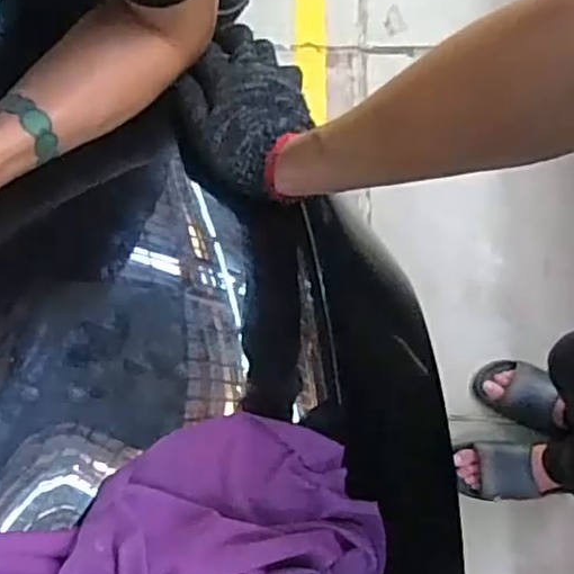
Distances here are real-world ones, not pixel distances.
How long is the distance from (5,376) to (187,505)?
158 millimetres

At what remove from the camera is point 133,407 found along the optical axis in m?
0.471

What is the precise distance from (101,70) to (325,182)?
187 mm

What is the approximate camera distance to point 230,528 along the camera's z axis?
1.463ft

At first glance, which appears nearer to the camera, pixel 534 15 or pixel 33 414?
pixel 534 15

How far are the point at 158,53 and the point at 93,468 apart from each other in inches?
12.41

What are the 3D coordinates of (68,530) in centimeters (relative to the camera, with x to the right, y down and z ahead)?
(-14.4, 16.1, 41.3)

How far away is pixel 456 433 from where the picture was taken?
1355 millimetres

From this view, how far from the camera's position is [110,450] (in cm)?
44.8

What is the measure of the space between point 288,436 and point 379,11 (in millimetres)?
1359

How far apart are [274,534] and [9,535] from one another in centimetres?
17.8

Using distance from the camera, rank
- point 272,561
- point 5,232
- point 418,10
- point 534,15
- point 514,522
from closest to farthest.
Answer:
point 534,15, point 272,561, point 5,232, point 514,522, point 418,10

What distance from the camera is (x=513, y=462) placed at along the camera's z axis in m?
1.315

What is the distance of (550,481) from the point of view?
1.309 meters

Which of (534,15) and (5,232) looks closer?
(534,15)

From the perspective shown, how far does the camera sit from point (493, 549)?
4.514ft

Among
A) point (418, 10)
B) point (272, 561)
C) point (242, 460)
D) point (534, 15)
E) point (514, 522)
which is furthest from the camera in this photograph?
point (418, 10)

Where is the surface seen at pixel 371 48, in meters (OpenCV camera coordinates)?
(0.177, -0.523, 1.605)

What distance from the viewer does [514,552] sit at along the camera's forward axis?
137.7 centimetres

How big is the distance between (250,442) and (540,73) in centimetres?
29.3

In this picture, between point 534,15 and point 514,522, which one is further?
point 514,522

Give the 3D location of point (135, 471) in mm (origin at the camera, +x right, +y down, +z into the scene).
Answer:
(-107, 130, 451)

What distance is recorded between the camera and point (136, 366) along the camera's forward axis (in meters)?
0.483
